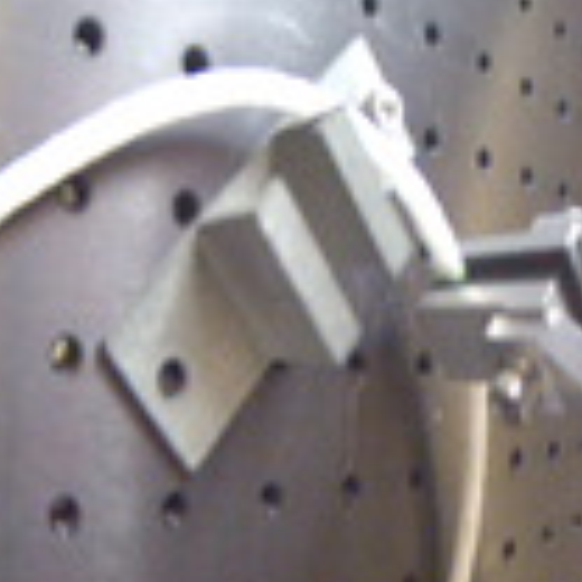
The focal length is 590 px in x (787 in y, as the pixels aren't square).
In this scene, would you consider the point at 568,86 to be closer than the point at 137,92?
No

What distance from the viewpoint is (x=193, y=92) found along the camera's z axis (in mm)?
114

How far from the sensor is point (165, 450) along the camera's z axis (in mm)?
121

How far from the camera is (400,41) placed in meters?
0.157

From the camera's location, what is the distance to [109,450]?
0.114 m

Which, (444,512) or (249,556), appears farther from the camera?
(444,512)

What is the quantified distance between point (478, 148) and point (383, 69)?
41mm

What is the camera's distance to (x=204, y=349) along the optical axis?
0.123 metres

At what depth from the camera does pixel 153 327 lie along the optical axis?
11.7cm

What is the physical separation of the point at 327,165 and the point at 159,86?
0.115ft

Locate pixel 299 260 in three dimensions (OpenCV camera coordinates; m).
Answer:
(0.002, -0.004, 0.107)

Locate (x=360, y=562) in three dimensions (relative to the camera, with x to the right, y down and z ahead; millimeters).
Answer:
(18, 55, 150)

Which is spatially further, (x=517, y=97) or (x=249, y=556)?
(x=517, y=97)

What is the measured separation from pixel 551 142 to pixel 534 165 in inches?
0.55

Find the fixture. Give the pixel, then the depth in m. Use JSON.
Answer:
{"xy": [271, 277], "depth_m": 0.111}

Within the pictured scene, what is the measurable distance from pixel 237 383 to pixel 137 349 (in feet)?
0.076

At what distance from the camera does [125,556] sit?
116mm

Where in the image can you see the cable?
[114, 131]

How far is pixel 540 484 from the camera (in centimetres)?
19.7
